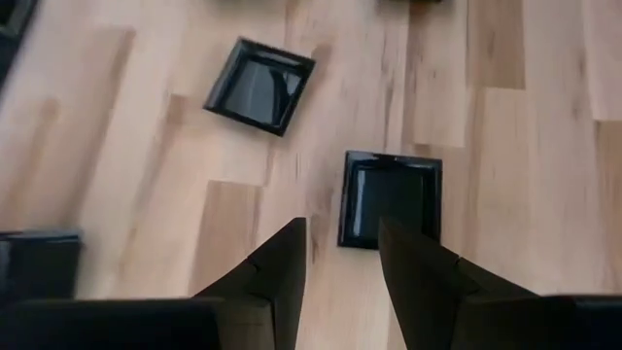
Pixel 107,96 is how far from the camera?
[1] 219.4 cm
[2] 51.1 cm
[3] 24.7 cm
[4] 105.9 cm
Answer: [3] 24.7 cm
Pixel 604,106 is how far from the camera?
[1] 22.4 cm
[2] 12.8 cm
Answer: [1] 22.4 cm
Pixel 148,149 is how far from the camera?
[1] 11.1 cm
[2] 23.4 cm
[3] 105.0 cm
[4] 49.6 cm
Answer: [2] 23.4 cm
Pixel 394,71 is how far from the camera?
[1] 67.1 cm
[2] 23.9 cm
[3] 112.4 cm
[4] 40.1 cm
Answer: [2] 23.9 cm
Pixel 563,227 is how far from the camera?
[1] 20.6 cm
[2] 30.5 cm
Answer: [1] 20.6 cm
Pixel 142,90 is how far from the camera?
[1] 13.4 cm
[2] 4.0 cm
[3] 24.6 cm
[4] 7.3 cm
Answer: [3] 24.6 cm
